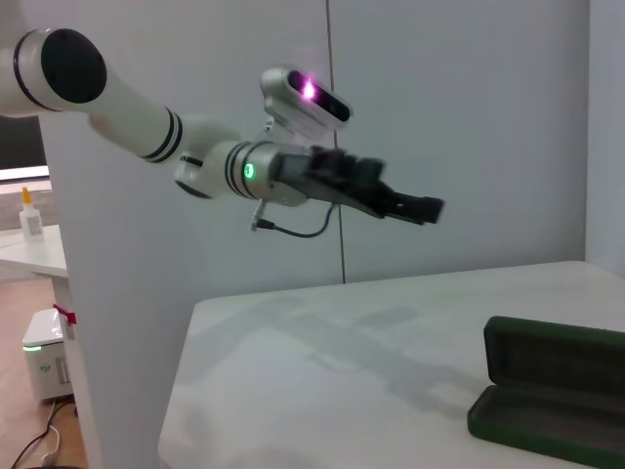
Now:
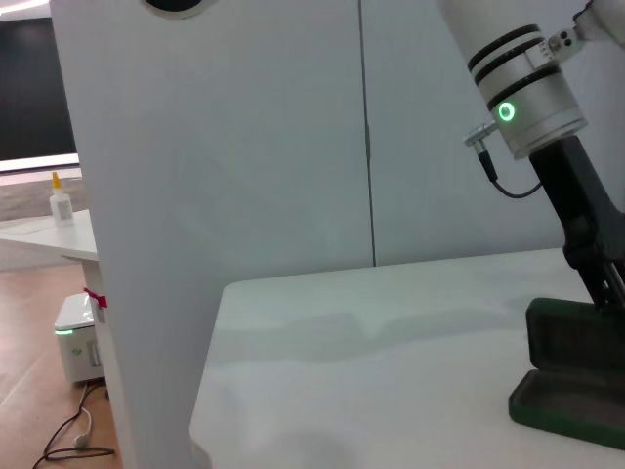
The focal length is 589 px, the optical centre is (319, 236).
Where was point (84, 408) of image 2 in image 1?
[52, 426]
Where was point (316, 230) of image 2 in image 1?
[287, 247]
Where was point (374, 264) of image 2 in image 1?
[344, 281]
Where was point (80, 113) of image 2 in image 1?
[52, 132]
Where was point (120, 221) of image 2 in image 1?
[91, 238]
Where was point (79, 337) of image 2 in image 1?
[48, 353]
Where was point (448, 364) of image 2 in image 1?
[412, 380]
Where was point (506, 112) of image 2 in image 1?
moved
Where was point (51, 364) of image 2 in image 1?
[18, 381]
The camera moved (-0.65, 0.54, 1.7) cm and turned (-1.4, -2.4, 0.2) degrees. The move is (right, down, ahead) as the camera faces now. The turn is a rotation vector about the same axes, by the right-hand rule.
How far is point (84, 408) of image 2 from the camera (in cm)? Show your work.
In image 1: (52, 426)
Lens distortion: small
With the camera's turn undone = (52, 426) rotated by (1.4, 2.4, -0.2) degrees = (84, 408)
Disparity in x = 84 - 84 = 0 px, too small to triangulate
Estimated depth ≈ 185.3 cm
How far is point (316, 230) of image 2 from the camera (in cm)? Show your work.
In image 1: (287, 247)
Lens distortion: small
With the camera's turn undone = (287, 247) rotated by (1.4, 2.4, -0.2) degrees = (312, 233)
Disparity in x = 312 - 316 = -4 px, too small to triangulate
Estimated depth ≈ 80.6 cm
